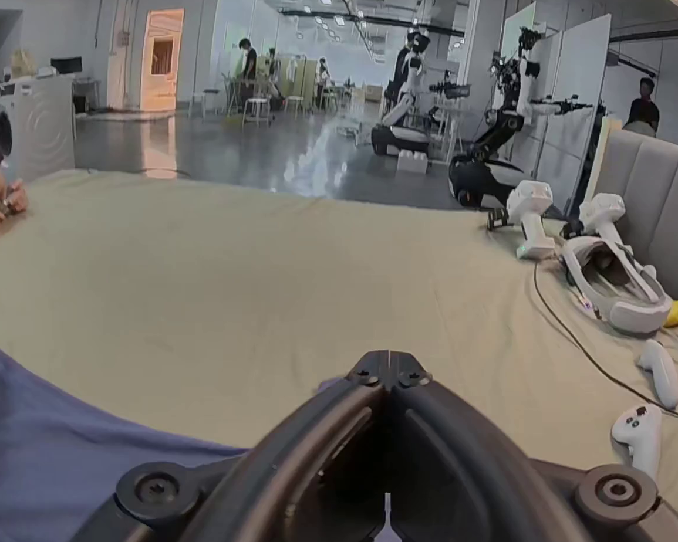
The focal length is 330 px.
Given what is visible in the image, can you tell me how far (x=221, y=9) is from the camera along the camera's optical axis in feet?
16.249

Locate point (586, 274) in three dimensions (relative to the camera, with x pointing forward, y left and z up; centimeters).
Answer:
(61.0, -54.6, -3.0)

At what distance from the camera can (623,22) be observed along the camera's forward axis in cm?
364.9

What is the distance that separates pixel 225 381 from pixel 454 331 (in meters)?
0.329

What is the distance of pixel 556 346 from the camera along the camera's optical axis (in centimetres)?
44.7

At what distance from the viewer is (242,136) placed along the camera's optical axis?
416.4 cm

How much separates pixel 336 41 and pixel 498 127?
505.3 cm

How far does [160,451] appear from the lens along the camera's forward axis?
28.4 cm

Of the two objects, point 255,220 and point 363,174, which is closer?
point 255,220

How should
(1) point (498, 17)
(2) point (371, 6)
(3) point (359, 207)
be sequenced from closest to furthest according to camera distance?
(3) point (359, 207) < (1) point (498, 17) < (2) point (371, 6)

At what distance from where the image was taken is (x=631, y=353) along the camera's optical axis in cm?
41.1

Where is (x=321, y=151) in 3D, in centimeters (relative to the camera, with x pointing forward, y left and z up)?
(376.1, 23.2, 139.2)

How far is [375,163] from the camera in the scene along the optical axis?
11.474 ft

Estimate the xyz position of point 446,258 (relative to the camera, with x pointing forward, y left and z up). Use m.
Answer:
(0.690, -0.229, 0.024)

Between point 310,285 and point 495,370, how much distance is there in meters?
0.322

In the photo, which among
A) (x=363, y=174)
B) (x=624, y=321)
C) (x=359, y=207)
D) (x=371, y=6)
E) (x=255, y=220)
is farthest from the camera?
(x=371, y=6)

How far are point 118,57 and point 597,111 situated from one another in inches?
314.85

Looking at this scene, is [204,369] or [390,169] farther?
[390,169]

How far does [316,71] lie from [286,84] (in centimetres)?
64.9

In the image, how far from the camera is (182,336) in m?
0.428

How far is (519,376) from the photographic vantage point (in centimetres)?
40.1

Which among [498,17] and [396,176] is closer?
[396,176]

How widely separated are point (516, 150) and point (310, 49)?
15.567 ft
